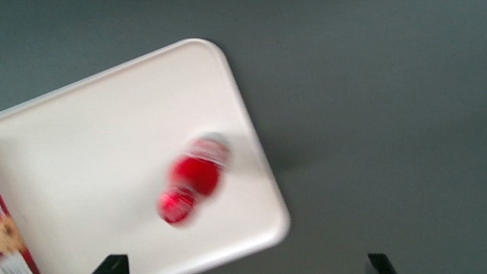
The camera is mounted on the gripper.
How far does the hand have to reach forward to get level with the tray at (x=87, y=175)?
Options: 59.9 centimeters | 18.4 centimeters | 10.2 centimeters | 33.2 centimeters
33.2 centimeters

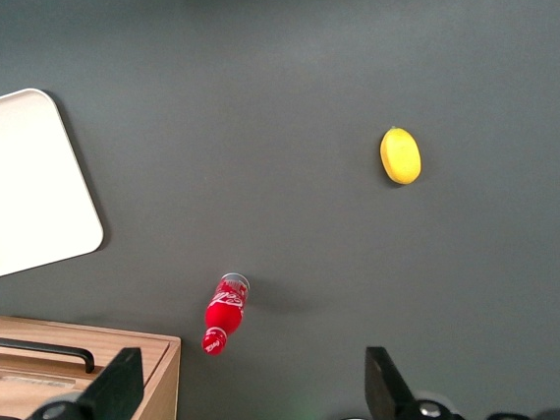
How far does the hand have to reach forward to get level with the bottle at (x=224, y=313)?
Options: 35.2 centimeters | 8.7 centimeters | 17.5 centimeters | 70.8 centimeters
35.2 centimeters

